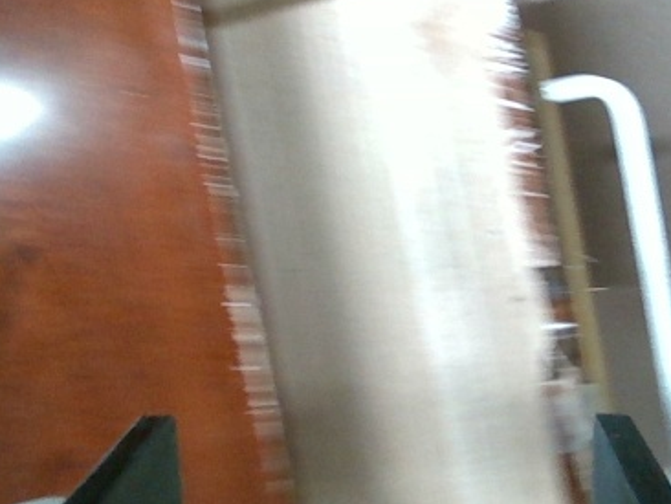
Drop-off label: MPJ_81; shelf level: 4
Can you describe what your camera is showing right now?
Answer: A blurry view shows a pale fringed cloth lying across a shiny reddish-brown surface, with a curved white tube-like object to the right and dark gripper tips at the bottom corners.
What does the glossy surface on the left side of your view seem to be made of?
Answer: It seems to be made of polished wood.
The surface at (x=644, y=382) is it farther from camera than the spot at pixel (x=395, y=294)? (yes/no)
Answer: Yes
Say the depth of the surface at (x=521, y=180). (in cm) A rough figure will do.
Answer: 24 centimetres
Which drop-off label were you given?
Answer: MPJ_81
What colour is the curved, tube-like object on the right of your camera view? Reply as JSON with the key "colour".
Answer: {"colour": "white"}
